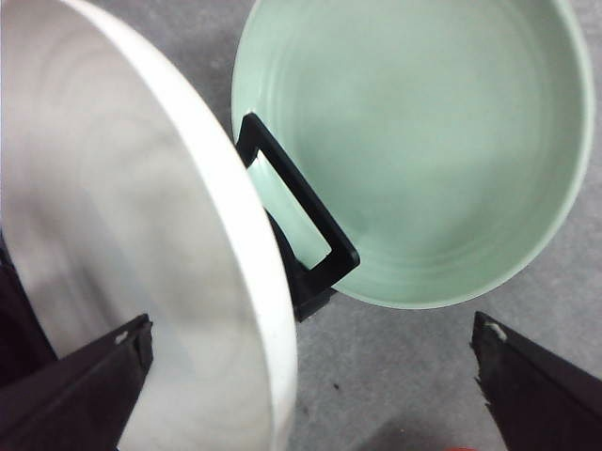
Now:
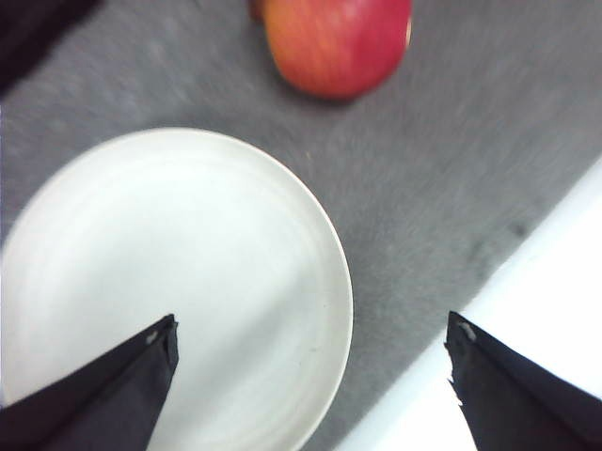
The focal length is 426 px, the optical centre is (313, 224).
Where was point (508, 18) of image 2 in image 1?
out of view
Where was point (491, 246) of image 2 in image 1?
out of view
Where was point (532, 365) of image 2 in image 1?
on the gripper
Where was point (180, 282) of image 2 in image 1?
out of view
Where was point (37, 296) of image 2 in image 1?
out of view
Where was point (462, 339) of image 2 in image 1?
on the gripper
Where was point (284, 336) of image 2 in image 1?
out of view
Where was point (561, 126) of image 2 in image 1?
out of view
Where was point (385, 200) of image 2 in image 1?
out of view
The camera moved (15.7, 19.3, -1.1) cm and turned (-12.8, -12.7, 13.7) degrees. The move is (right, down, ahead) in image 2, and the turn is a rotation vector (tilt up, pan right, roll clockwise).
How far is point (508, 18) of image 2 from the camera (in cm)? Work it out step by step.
In image 1: out of view, so can't triangulate
Depth by eye ≈ 27.5 cm
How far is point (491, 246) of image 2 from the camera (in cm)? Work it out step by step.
In image 1: out of view, so can't triangulate
Depth by eye ≈ 25.9 cm
